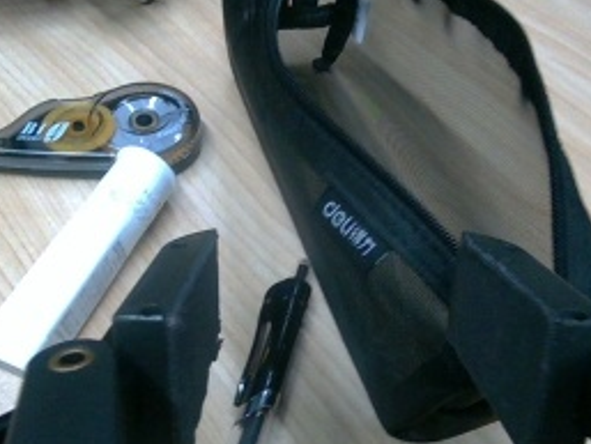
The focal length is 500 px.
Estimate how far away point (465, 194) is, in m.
0.234
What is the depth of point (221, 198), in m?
0.215
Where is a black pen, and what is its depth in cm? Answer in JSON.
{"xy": [286, 300], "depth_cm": 18.5}
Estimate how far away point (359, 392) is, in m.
0.174
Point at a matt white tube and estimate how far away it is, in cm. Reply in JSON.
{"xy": [42, 314], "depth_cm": 15.6}
